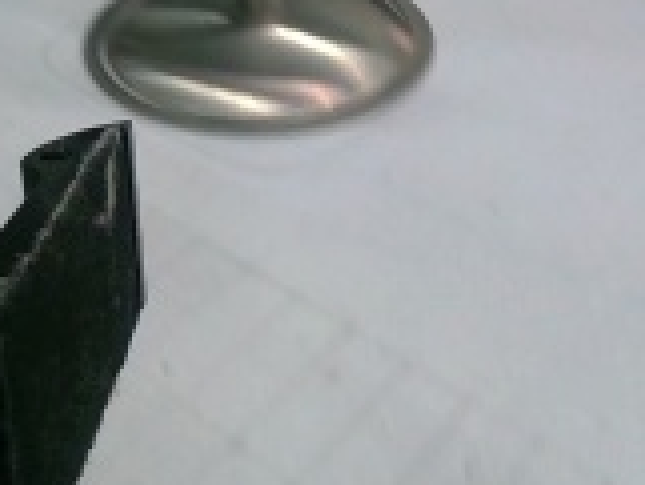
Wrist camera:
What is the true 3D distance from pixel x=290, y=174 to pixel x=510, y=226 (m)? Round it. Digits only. 0.08
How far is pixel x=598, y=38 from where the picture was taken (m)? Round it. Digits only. 0.38
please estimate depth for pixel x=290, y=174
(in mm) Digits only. 302
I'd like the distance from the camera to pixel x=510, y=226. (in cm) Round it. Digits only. 28
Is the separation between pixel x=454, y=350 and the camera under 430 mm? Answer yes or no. yes
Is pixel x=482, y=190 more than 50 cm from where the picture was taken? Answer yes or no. no
